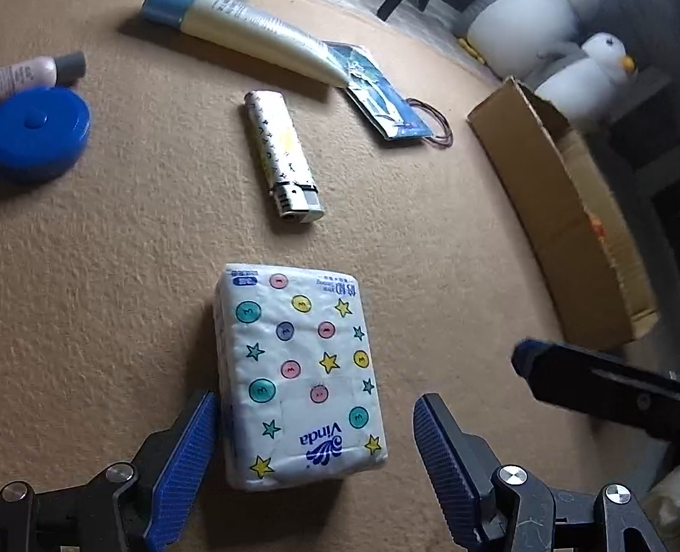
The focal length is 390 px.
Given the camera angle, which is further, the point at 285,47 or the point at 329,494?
the point at 285,47

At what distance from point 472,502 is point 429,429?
36 millimetres

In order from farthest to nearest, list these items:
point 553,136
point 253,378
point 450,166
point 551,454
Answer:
point 553,136 > point 450,166 > point 551,454 > point 253,378

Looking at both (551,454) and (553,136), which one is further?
(553,136)

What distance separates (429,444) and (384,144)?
218 mm

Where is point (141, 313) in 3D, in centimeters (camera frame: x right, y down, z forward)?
(-7.6, 1.4, 13.5)

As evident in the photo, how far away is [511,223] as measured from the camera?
32.8 centimetres

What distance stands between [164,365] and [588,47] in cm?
65.8

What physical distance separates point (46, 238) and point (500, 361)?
26.6 cm

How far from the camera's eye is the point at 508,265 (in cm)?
29.4

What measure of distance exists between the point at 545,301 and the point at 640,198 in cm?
145.8

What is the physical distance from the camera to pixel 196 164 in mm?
175

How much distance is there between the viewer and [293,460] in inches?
4.37

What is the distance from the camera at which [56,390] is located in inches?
4.13

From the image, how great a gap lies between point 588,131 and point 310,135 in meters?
0.540

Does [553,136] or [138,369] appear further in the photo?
[553,136]

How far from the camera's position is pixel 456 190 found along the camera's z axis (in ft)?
0.967

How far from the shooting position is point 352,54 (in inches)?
11.63

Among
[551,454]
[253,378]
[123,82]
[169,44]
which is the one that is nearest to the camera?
[253,378]

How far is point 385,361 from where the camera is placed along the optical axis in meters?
0.188

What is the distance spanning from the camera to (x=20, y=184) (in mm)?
121

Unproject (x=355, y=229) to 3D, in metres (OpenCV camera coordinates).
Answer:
(0.009, -0.026, 0.214)

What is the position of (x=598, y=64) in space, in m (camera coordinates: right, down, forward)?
(0.395, -0.323, 0.419)
